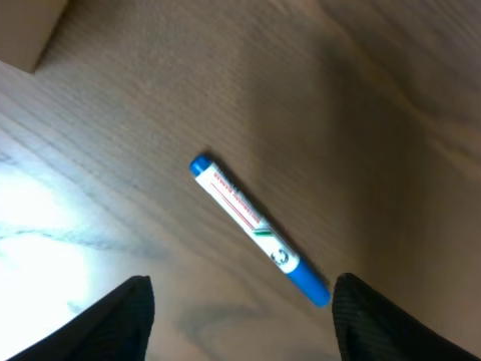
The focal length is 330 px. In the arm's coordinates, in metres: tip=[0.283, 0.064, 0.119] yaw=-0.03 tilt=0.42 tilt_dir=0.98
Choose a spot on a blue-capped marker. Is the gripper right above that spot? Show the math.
Blue-capped marker: pixel (217, 186)
Where the gripper would land: (197, 215)
Error right in the picture ≈ 0.011 m
Error up in the picture ≈ 0.021 m
Picture right, in the arm's axes = (cos(yaw), sin(yaw)) = (cos(-0.03), sin(-0.03)) = (1.000, -0.030)
Picture up, in the arm's axes = (-sin(yaw), cos(yaw)) = (0.030, 1.000)
Move = error right * picture right + error up * picture up = 0.011 * (1.000, -0.030) + 0.021 * (0.030, 1.000) = (0.012, 0.021) m
New position = tip + move = (0.283, 0.064) + (0.012, 0.021) = (0.295, 0.085) m
Length of the move = sqrt(0.012^2 + 0.021^2) = 0.024 m
Lined up (within 0.02 m)? 0.024 >= 0.02, so no
